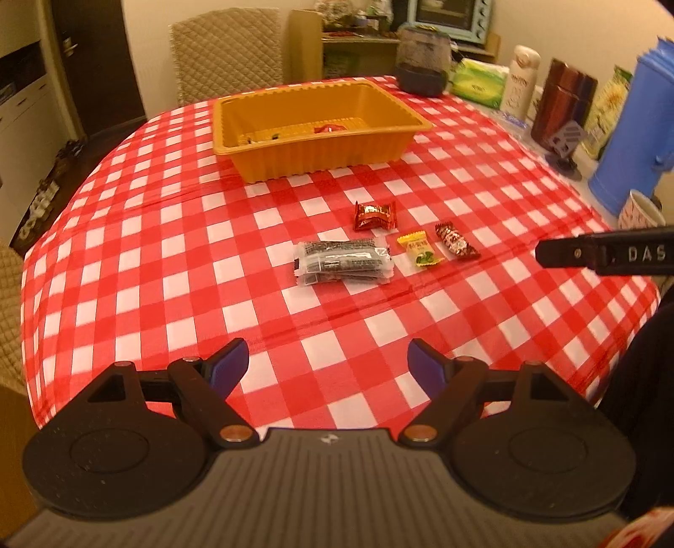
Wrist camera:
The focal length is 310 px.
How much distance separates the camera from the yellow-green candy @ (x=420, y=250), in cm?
Approx. 29.6cm.
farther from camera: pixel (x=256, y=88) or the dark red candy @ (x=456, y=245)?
Pixel (x=256, y=88).
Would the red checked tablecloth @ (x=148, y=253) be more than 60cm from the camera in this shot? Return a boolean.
False
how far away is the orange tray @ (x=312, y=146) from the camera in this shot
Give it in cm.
Approx. 35.0cm.
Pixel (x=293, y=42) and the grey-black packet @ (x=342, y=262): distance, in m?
Approx. 1.351m.
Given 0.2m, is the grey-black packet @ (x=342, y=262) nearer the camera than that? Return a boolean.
False
